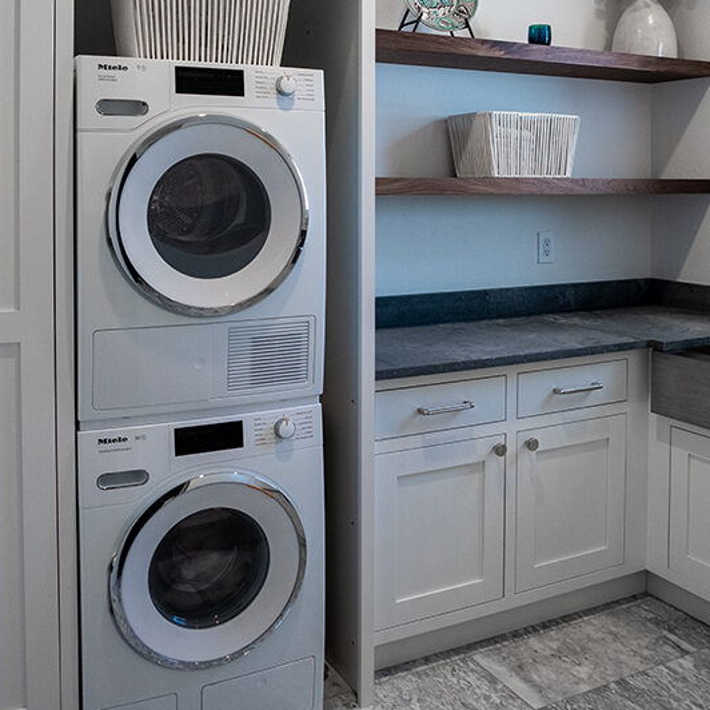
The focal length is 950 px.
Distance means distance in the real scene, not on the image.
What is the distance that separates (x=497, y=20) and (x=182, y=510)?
1.94 meters

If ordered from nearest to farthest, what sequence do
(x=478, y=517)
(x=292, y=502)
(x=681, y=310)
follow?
(x=292, y=502)
(x=478, y=517)
(x=681, y=310)

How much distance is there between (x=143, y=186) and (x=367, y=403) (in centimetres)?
74

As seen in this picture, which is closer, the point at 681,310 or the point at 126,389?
the point at 126,389

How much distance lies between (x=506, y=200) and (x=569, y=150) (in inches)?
11.5

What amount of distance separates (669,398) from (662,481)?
260 millimetres

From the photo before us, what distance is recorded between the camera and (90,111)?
1874mm

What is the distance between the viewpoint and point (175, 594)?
83.9 inches

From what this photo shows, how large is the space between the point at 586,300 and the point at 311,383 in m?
1.53

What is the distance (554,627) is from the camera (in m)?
2.79

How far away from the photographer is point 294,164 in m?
2.04

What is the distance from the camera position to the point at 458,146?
2.95m

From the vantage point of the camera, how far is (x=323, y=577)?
225cm

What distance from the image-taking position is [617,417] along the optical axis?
2.78 meters

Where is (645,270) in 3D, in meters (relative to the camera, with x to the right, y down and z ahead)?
(1.09, -0.32, 3.52)

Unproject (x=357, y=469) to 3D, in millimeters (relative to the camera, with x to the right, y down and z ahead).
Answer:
(6, 276, 2318)

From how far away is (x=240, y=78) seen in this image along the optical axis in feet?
6.53

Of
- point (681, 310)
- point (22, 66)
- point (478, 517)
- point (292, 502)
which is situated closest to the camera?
point (22, 66)

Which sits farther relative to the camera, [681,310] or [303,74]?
[681,310]

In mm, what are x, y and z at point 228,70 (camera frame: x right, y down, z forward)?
(-264, -597, 1981)

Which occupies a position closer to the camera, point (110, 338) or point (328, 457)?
point (110, 338)

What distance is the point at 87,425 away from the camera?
1.99m

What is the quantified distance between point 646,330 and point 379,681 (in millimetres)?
1304
